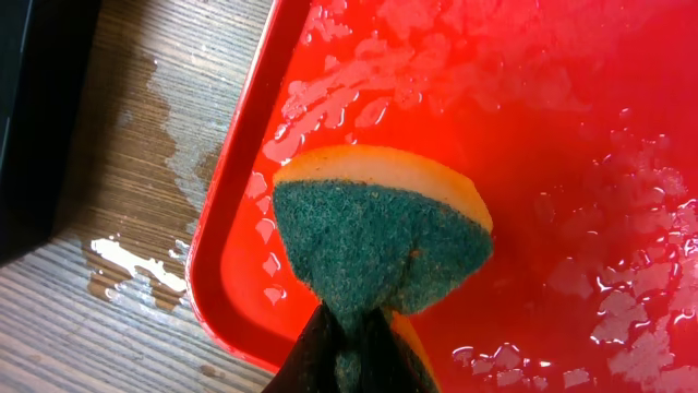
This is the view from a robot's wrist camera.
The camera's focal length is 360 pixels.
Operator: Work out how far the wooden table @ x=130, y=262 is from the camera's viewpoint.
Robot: 0.21 m.
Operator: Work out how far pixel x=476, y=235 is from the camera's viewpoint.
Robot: 0.08 m.
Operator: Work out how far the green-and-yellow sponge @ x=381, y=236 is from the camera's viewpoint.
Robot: 0.07 m.
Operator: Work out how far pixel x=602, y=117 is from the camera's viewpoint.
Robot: 0.17 m.
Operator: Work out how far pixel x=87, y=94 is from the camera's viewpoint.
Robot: 0.20 m.
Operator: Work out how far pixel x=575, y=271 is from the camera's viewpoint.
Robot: 0.19 m.
